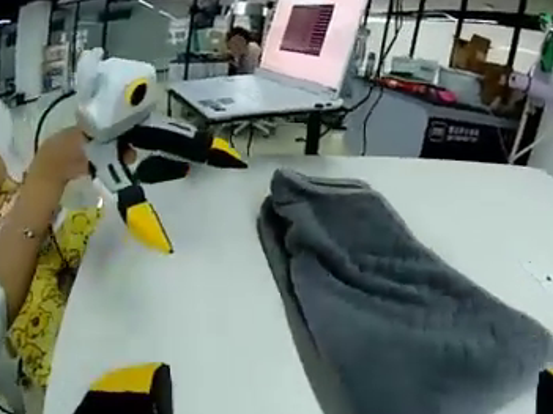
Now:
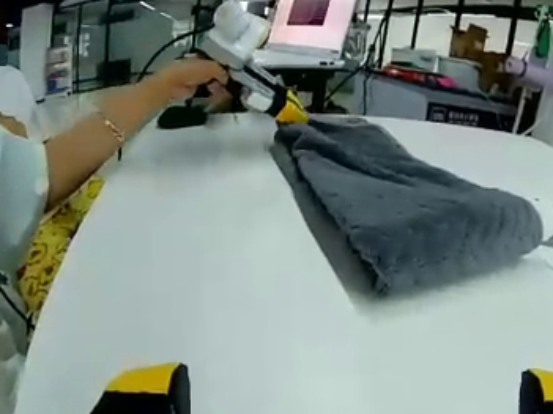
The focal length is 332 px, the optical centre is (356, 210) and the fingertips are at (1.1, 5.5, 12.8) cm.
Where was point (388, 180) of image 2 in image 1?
[390, 299]
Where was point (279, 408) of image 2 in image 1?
out of view
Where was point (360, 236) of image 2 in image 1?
[359, 401]
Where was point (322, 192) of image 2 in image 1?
[315, 331]
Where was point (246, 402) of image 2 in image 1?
out of view
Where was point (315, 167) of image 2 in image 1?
[309, 285]
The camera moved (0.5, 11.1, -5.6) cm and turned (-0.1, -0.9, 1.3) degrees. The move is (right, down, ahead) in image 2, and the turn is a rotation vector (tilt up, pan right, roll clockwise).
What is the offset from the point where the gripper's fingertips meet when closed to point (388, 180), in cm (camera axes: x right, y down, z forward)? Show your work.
Match in image 1: (390, 299)
Lens distortion: small
Corrected for the turn = (390, 299) rotated by (0.1, 0.9, -1.3) degrees = (397, 298)
Disparity in y = 298 - 180 = 118 px
Pixels from centre = 298 - 210 = 88 px
Depth = (focal length * move down - pixels from centre * move ahead) / disparity = (332 * 11.1 - 88 * (-5.6)) / 118 = (3685.2 - (-492.8)) / 118 = 4178 / 118 = 35.4 cm
Right of the camera = (x - centre x) * depth / focal length = (388 - 356) * 35.4 / 332 = 3.4 cm
Down from the camera = (y - centre y) * depth / focal length = (180 - 210) * 35.4 / 332 = -3.2 cm
From the fingertips = (right, down, depth) - fingertips = (3.4, -3.2, 35.4) - (1.1, 5.5, 12.8) = (2.3, -8.7, 22.6) cm
Between the fingers? no
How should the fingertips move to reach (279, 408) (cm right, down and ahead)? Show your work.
Match in image 1: out of view, so can't triangulate
Depth by eye ~ 14.4 cm
Right of the camera ~ -3.9 cm
Down from the camera ~ 10.0 cm
From the fingertips = (right, down, depth) - fingertips = (-3.9, 10.0, 14.4) - (1.1, 5.5, 12.8) = (-5.0, 4.5, 1.6) cm
Between the fingers? no
